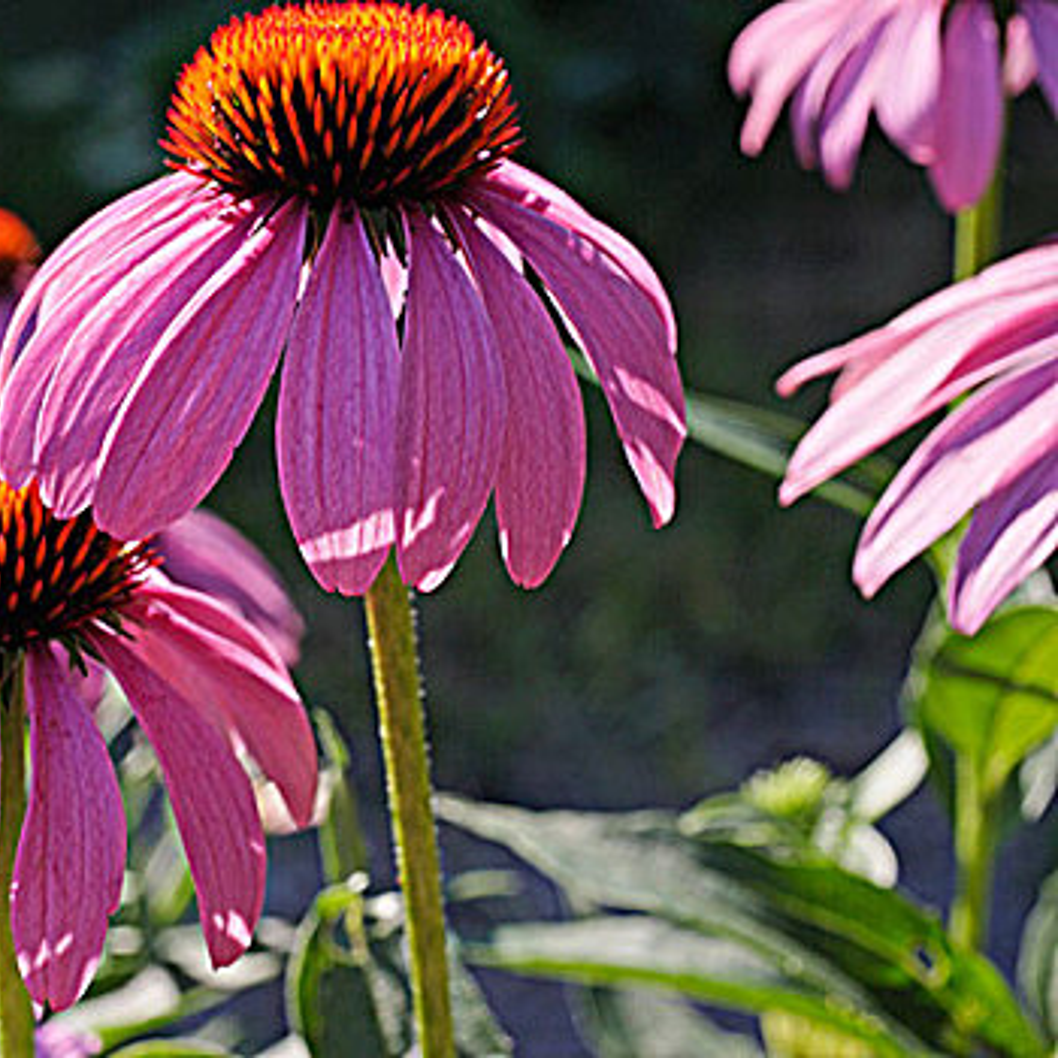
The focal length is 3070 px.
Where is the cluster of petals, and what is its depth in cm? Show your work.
Location: (352, 367)
Edge pixels: (7, 361), (678, 379)
Size in the image = sqrt((678 - 7)^2 + (379 - 361)^2) = 671 px
Physical size: about 6.5 cm
Depth = focal length * physical size / size in the image = 3070 * 6.5 / 671 = 29.7 cm
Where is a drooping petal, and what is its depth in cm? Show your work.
Location: (340, 415)
Edge pixels: (340, 210), (340, 590)
Size in the image = 590 - 210 = 380 px
Physical size: about 3.6 cm
Depth = focal length * physical size / size in the image = 3070 * 3.6 / 380 = 29.1 cm
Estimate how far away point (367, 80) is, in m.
0.320
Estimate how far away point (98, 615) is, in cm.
32.5
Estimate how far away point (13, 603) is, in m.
0.320
